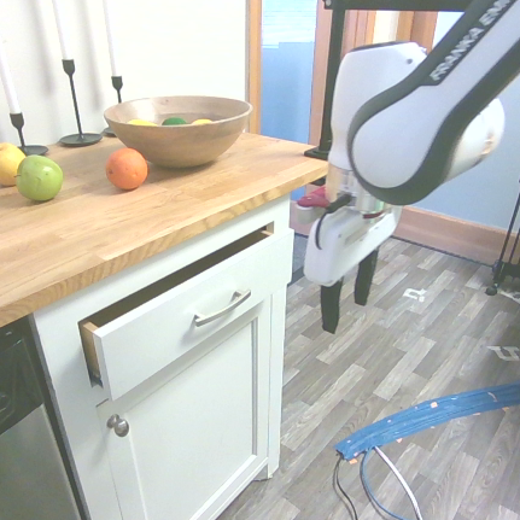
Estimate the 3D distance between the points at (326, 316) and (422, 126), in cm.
31.0
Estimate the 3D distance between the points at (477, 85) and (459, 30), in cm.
4.3
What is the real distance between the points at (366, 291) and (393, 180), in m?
0.292
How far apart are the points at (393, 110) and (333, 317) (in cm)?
30.3
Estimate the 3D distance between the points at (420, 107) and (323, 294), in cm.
28.6
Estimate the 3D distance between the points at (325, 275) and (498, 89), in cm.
25.4
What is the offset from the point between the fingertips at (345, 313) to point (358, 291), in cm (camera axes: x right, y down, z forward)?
2.3, -3.0, 1.6
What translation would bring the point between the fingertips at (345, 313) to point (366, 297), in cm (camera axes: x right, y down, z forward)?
3.3, -2.1, 1.4
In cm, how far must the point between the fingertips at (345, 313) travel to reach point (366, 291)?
4.4
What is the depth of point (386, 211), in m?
0.633
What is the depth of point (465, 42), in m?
0.355
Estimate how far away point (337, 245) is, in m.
0.534
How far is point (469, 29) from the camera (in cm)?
35.1
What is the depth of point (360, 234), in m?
0.583
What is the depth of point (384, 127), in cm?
40.3
